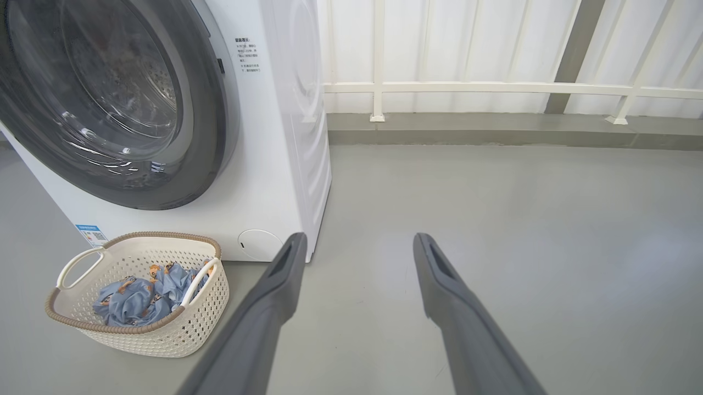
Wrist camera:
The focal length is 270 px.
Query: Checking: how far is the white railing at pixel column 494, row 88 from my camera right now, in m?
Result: 1.169 m
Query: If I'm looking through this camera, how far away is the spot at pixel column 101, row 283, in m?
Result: 0.555 m
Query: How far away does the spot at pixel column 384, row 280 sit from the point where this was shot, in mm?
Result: 632 mm
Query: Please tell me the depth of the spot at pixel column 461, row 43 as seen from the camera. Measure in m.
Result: 1.132 m
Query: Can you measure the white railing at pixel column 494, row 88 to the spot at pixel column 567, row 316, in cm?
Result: 97.0 cm
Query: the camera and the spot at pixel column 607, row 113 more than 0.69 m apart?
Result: yes
